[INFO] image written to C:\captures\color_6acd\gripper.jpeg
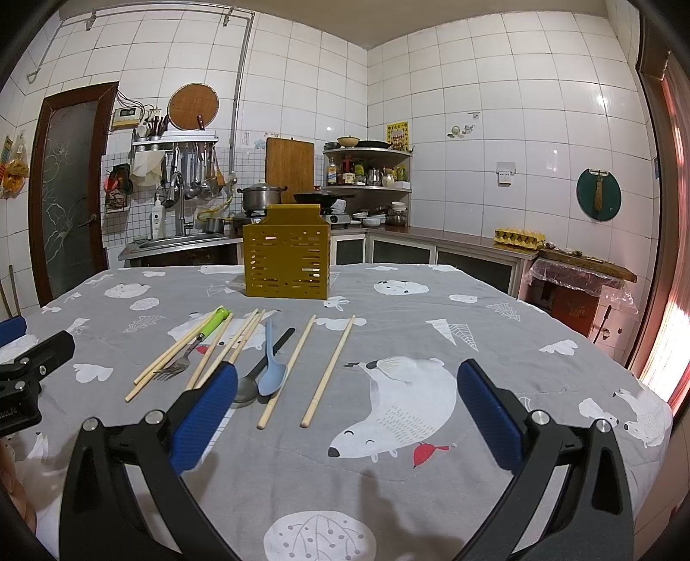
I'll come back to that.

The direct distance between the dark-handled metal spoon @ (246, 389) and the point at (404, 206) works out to 2.15m.
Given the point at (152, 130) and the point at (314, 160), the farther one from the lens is the point at (314, 160).
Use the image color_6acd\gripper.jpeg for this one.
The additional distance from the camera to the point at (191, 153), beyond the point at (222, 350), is 1.09m.
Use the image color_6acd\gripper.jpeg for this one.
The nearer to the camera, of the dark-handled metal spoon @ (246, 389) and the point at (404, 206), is the dark-handled metal spoon @ (246, 389).
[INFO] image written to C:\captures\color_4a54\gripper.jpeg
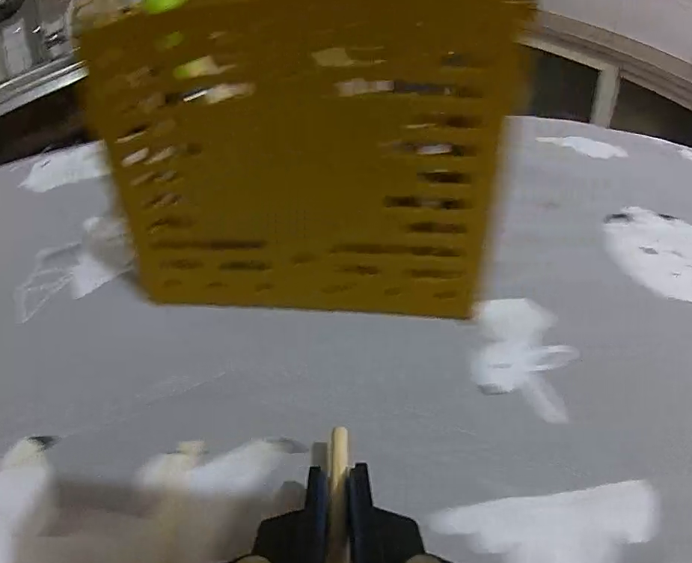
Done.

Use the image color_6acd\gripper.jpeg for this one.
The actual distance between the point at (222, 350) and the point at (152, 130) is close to 1.71m.
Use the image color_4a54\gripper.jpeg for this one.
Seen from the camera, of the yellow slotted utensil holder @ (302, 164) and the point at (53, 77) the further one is the point at (53, 77).
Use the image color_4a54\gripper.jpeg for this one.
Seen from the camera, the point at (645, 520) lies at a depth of 0.12m.
